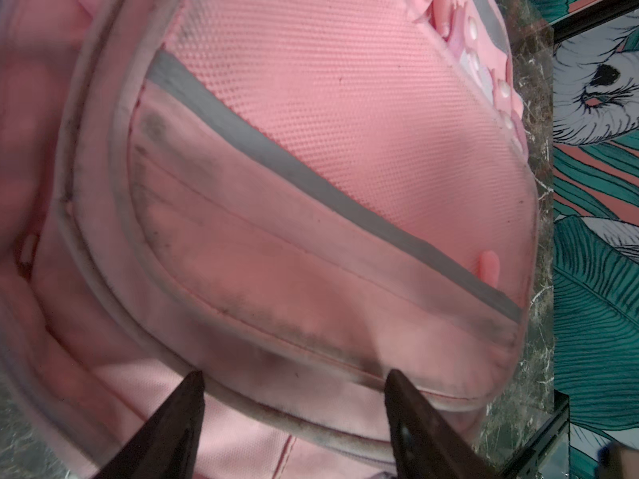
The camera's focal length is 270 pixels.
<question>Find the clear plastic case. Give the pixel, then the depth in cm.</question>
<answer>I don't see a clear plastic case.</answer>
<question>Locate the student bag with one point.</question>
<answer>(x=331, y=145)</answer>
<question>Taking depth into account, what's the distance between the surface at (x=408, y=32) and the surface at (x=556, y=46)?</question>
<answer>My estimate is 74.8 centimetres.</answer>
